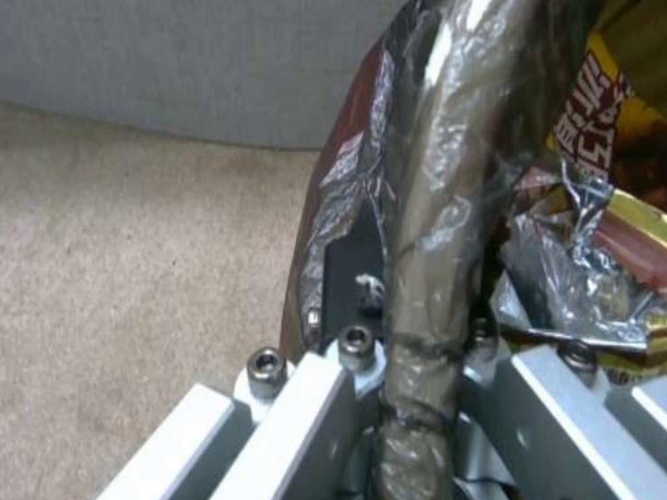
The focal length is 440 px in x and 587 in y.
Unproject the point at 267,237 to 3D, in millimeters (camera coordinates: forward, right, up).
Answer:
(501, -76, 11)

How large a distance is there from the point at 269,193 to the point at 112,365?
22.1cm

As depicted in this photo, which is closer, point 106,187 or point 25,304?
point 25,304

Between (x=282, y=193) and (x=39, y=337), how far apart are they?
27.6cm

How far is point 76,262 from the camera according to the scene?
466 mm

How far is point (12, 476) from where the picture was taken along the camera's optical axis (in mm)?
370

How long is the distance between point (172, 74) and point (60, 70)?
138mm

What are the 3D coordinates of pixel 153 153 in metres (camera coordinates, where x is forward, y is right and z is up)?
(0.544, -0.226, 0.091)

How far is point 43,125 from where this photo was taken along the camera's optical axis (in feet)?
1.800

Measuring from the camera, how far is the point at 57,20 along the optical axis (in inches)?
17.90

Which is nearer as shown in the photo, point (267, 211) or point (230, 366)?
point (230, 366)

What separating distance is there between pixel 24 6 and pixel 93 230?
0.188 metres

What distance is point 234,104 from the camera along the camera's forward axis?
514 mm

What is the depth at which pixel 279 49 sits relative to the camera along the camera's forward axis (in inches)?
18.32

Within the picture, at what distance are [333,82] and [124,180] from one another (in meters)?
0.265

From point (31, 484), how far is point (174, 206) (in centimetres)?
24.4

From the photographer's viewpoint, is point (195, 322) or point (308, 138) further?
point (308, 138)

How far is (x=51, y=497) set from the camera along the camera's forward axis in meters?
0.368

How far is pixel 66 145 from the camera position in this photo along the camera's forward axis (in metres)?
0.537

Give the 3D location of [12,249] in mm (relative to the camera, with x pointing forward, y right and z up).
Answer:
(465, -347, 0)

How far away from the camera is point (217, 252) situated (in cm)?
48.6
